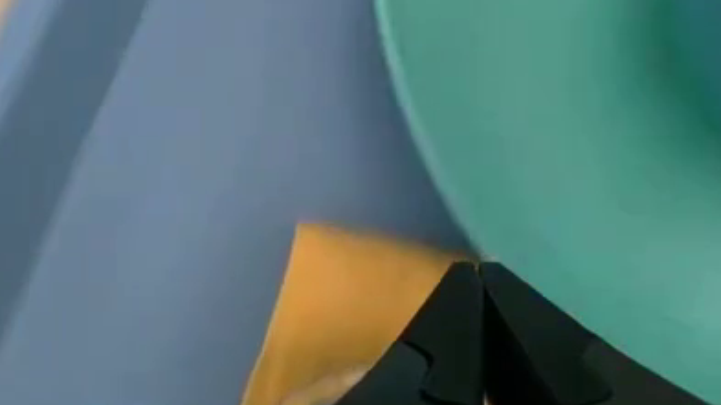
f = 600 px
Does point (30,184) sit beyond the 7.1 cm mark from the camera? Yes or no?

Yes

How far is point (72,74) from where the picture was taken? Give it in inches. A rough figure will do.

6 in

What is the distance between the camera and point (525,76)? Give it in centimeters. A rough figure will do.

17 cm

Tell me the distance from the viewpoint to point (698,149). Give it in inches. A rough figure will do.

7 in

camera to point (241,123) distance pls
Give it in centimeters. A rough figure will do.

16 cm

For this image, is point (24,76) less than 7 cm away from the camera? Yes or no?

No

